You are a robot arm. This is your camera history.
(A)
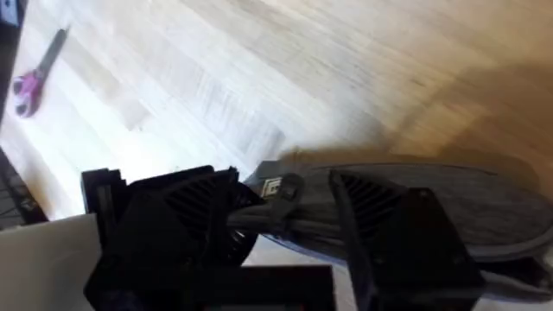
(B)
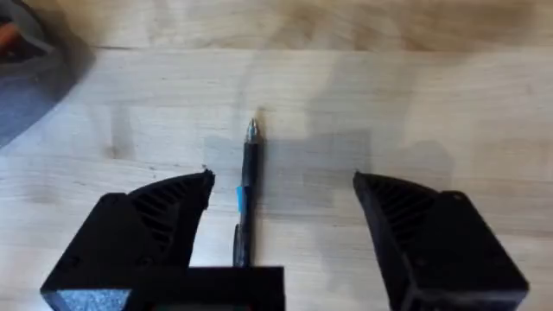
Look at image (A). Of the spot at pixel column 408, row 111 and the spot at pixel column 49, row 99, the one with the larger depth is the spot at pixel column 49, row 99.
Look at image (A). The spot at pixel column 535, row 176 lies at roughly 0.214 m from the camera.
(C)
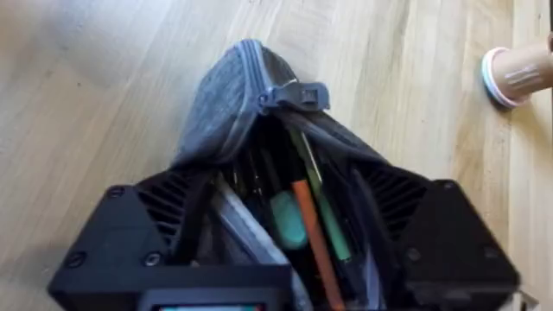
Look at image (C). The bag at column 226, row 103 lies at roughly 0.195 m from the camera.
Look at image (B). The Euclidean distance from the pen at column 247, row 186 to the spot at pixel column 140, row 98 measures 0.112 m.
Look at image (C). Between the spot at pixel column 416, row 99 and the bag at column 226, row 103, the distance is 0.239 m.
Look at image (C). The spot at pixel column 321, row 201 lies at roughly 0.198 m from the camera.
